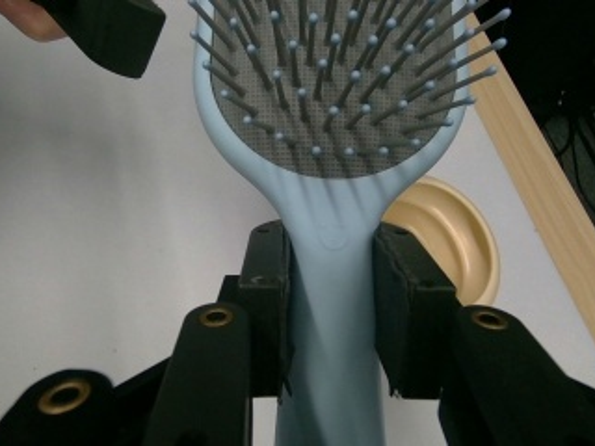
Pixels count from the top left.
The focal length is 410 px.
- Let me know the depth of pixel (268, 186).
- 8.9 cm
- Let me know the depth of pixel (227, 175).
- 32.6 cm
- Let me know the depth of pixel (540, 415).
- 4.8 cm
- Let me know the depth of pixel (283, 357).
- 7.3 cm
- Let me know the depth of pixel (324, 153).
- 8.9 cm
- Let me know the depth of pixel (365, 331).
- 8.5 cm
